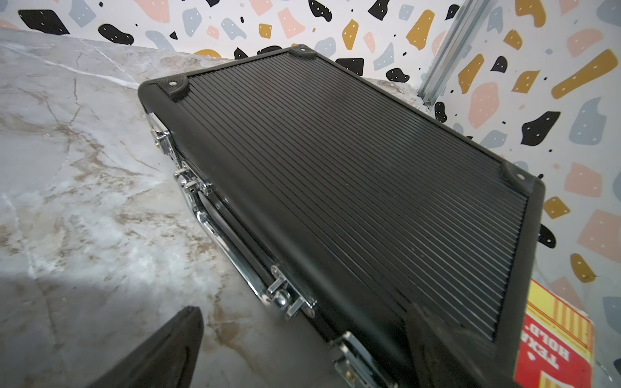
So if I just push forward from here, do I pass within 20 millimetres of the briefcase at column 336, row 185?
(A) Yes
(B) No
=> B
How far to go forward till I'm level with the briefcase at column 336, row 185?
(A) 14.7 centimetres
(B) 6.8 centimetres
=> B
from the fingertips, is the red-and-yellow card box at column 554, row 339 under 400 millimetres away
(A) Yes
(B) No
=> A
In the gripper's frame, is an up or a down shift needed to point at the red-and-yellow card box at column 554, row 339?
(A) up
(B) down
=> B
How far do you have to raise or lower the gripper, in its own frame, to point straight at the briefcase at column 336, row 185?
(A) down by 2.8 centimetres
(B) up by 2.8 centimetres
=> B
